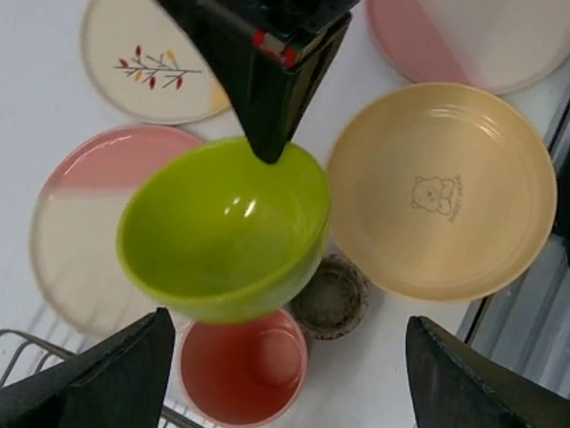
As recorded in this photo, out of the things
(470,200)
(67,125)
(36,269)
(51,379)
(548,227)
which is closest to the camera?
(51,379)

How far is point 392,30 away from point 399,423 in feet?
1.196

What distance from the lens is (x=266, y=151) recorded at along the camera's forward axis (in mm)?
295

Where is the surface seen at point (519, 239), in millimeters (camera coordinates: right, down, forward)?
(203, 22, 454)

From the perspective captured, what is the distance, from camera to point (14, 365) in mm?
502

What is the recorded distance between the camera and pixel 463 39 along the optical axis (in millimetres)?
516

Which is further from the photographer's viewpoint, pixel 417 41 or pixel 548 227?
pixel 417 41

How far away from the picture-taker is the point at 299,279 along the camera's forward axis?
10.66 inches

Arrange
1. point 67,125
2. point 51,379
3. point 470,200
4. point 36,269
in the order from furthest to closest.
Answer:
point 67,125 > point 36,269 > point 470,200 > point 51,379

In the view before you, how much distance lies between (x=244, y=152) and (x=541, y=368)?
31.3cm

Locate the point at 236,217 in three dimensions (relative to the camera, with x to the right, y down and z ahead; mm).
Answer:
(-29, 3, 325)

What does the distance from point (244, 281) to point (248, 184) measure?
0.195 feet

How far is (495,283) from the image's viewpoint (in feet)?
1.430

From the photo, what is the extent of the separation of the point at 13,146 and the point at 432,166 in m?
0.419

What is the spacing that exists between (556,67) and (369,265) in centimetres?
25.9

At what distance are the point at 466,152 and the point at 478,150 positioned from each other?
1.1 centimetres

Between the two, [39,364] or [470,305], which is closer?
[470,305]

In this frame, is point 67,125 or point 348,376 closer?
point 348,376

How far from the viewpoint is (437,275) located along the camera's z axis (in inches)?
18.15

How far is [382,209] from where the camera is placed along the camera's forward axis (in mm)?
484

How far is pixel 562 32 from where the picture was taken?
503 mm

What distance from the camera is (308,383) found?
0.458 meters

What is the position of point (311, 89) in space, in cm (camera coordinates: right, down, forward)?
(1.4, -6.3, 28.0)
